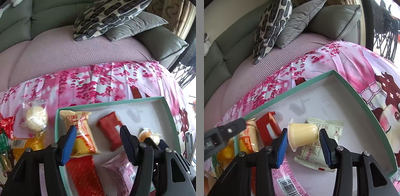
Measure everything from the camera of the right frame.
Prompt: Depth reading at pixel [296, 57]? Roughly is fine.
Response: Roughly 0.34 metres.

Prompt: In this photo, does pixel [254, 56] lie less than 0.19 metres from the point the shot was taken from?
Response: no

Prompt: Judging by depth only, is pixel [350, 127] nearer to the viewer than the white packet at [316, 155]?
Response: no

